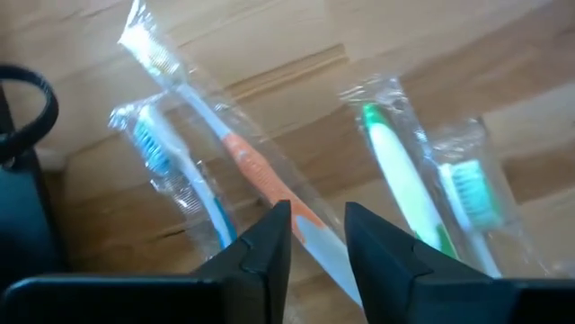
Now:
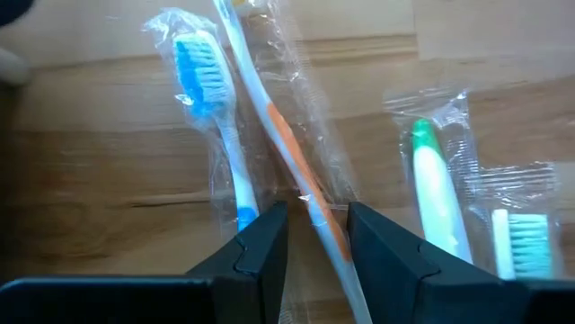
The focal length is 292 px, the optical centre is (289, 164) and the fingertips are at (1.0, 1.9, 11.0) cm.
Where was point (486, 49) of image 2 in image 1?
[403, 37]
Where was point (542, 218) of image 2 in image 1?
[475, 164]
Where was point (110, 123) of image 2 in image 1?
[129, 181]
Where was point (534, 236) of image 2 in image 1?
[472, 179]
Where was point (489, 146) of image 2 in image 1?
[427, 113]
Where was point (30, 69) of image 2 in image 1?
[65, 157]
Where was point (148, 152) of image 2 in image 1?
[159, 194]
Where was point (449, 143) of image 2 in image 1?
[396, 117]
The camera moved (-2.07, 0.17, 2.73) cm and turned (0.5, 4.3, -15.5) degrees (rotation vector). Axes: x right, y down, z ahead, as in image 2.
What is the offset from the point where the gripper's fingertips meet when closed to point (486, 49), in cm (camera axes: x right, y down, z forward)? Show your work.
Same point in image 1: (403, 37)
Lens distortion: small
Without the rotation = (403, 37) rotated by (-0.5, -4.3, 15.5) degrees = (406, 75)
Shift in x = 406 - 486 = -80 px
Pixels from centre = 406 - 289 = 117 px
Depth = (focal length * move right - pixels from centre * move ahead) / shift = (292 * (-2.07) - 117 * 2.73) / (-80) = (-604.44 - 319.41) / (-80) = -923.85 / (-80) = 11.5 cm
Right of the camera ~ 7.9 cm
Down from the camera ~ -4.6 cm
Offset = (right, down, depth) - fingertips = (7.9, -4.6, 11.5) - (1.0, 1.9, 11.0) = (6.9, -6.5, 0.5) cm
Would closing now pinch that exact spot? no
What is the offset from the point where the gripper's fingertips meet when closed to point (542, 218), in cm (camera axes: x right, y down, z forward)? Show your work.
Same point in image 1: (475, 164)
Lens distortion: small
Without the rotation = (475, 164) rotated by (-0.5, -4.3, 15.5) degrees = (439, 211)
Shift in x = 439 - 542 = -103 px
Pixels from centre = 439 - 289 = 150 px
Depth = (focal length * move right - pixels from centre * move ahead) / shift = (292 * (-2.07) - 150 * 2.73) / (-103) = (-604.44 - 409.5) / (-103) = -1013.94 / (-103) = 9.8 cm
Right of the camera = (x - centre x) * depth / focal length = (542 - 289) * 9.8 / 292 = 8.5 cm
Down from the camera = (y - centre y) * depth / focal length = (218 - 164) * 9.8 / 292 = 1.8 cm
Offset = (right, down, depth) - fingertips = (8.5, 1.8, 9.8) - (1.0, 1.9, 11.0) = (7.5, -0.1, -1.2) cm
Would closing now pinch that exact spot? no
